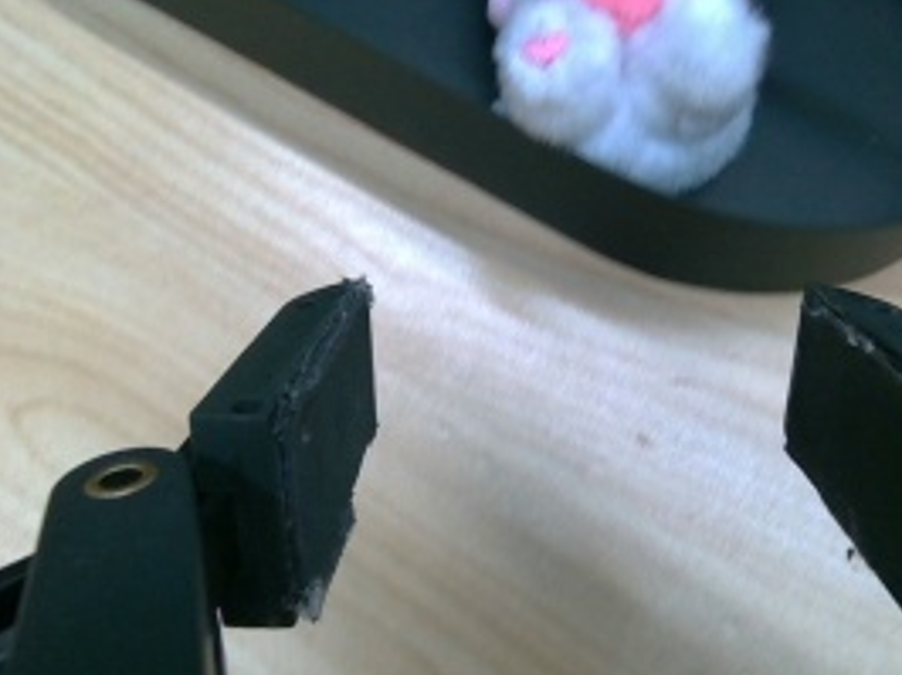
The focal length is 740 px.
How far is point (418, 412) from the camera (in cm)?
14.9
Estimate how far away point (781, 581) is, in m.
0.142
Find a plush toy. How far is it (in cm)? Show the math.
Position in the image: (635, 28)
Opposite edges: (496, 47), (768, 47)
Apparent size = 768 - 496 = 272 px
Actual size ≈ 4.8 cm
Depth = focal length × actual size / apparent size = 740 × 4.8 / 272 = 13.1 cm
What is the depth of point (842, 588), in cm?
14.3
